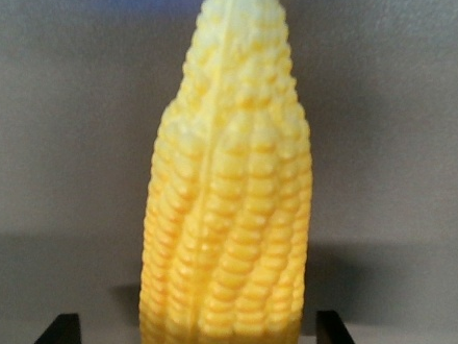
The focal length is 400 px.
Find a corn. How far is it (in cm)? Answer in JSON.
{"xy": [229, 190], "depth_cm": 9.6}
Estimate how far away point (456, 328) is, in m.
0.149
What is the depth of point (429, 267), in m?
0.137
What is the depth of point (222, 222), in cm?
9.9
